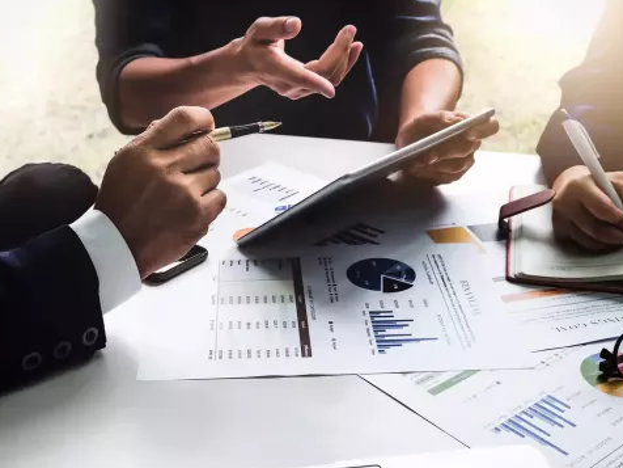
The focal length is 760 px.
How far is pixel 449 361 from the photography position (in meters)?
0.67

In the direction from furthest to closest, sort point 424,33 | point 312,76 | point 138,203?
point 424,33
point 312,76
point 138,203

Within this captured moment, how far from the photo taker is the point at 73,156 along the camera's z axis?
93.7 inches

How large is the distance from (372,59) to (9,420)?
3.39 ft

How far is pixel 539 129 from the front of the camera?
241 centimetres

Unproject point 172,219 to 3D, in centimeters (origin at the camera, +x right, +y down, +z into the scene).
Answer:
(-13, -1, 71)

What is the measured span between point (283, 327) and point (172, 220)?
0.14m

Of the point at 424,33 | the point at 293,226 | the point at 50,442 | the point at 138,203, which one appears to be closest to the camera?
the point at 50,442

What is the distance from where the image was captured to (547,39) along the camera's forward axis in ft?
8.83

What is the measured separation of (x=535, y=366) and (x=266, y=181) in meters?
0.48

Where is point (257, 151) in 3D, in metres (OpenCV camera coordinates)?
(-0.08, -0.12, 1.12)

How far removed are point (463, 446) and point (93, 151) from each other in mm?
2029

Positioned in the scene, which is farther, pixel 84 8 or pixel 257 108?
pixel 84 8

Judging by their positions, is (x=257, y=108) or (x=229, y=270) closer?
(x=229, y=270)

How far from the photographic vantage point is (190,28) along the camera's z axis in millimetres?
1398

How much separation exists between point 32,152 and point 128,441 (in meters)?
2.00

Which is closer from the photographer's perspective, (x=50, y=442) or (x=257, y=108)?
(x=50, y=442)

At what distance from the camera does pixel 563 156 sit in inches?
38.5

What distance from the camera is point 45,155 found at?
2385 millimetres

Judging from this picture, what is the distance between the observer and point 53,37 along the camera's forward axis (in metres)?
2.71

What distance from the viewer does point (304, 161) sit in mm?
1094

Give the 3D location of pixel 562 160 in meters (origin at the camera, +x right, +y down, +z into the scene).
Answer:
(0.32, -0.09, 0.98)

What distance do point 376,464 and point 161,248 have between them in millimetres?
293
